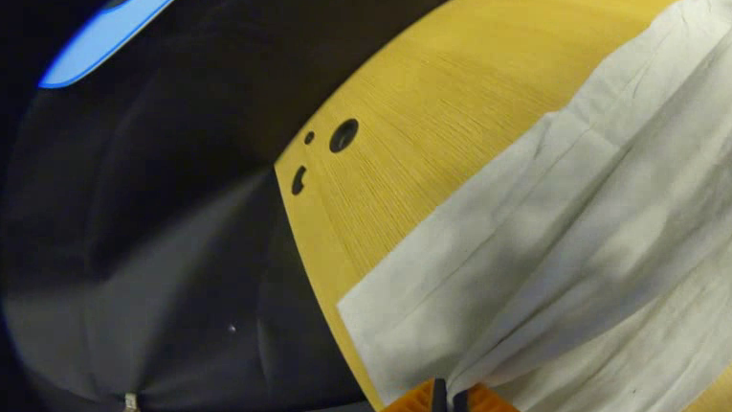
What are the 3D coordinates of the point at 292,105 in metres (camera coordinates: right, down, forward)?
(-0.133, -0.191, 0.487)

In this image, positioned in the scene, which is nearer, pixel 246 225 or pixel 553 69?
pixel 553 69

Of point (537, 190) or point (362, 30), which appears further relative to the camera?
point (362, 30)

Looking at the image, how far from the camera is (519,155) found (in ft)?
0.718

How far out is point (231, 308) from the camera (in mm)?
487

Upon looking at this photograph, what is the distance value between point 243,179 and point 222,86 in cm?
21.7

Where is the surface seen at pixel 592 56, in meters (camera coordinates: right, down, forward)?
(0.205, -0.187, 0.211)

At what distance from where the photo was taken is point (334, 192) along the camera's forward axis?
390 millimetres

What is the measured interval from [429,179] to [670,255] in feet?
0.711

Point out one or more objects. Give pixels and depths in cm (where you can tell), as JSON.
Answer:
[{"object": "black booth wall", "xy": [155, 263]}, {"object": "wooden table", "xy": [432, 72], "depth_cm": 36.1}]

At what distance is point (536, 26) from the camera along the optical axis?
28.0cm

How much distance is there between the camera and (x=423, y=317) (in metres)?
0.219

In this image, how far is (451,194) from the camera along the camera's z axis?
9.96 inches

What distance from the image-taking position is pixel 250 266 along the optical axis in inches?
20.60

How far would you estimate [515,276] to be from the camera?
177 mm

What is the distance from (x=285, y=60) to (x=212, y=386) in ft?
1.984

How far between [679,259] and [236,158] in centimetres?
57.9

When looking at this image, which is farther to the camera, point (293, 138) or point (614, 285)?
point (293, 138)
